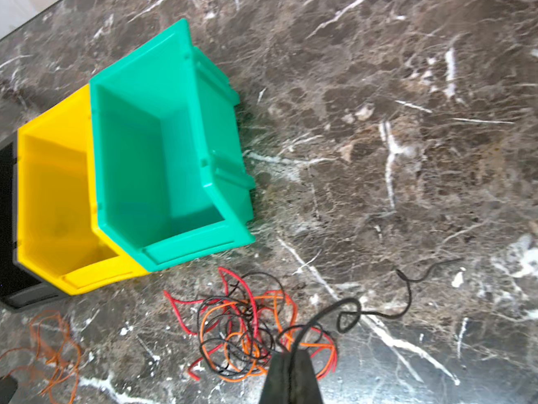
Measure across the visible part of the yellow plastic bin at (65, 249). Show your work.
Physical size ≈ 18.3 cm
Opposite edges: (35, 119), (89, 290)
Size in pixels = √((89 − 35)² + (290 − 119)²) = 179 px
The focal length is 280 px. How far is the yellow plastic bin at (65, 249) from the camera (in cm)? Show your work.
Distance = focal length × physical size ÷ size in pixels = 280 × 18.3 ÷ 179 = 28.6 cm
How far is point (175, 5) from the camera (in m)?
0.351
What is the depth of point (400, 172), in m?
0.229
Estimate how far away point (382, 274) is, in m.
0.225
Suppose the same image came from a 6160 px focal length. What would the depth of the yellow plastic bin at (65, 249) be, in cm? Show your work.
Distance = focal length × physical size ÷ size in pixels = 6160 × 18.3 ÷ 179 = 629.8 cm
